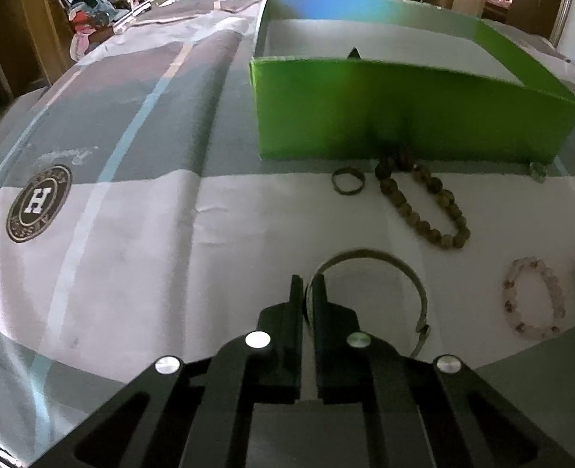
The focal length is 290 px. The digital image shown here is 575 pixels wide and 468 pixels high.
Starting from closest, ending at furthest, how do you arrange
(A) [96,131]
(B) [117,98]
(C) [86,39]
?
1. (A) [96,131]
2. (B) [117,98]
3. (C) [86,39]

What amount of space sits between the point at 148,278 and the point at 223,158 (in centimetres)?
9.7

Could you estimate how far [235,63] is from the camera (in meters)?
0.282

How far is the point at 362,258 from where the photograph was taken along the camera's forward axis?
153 millimetres

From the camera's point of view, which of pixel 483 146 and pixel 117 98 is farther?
pixel 117 98

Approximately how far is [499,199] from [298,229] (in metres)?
0.150

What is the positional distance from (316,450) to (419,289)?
0.096 meters

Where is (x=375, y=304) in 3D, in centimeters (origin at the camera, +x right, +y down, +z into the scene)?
(4.3, 3.6, 13.8)

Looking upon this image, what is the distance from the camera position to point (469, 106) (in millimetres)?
149

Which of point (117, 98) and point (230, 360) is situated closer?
point (230, 360)

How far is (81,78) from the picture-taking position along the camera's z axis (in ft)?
1.031

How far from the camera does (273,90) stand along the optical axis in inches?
5.75

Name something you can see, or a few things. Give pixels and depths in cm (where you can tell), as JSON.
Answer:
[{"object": "bench", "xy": [191, 212], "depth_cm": 17.1}, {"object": "brown bead strand", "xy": [423, 207]}, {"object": "dark ring", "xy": [347, 182]}, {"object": "metal bangle", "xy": [392, 261]}, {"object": "green box", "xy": [399, 117], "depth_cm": 16.1}]

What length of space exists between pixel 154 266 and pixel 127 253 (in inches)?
0.89

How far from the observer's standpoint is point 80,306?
0.449 feet

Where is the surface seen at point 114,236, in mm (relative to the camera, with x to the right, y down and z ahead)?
(-110, 4, 163)

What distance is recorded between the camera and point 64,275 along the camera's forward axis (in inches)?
5.80

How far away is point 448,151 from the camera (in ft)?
0.607
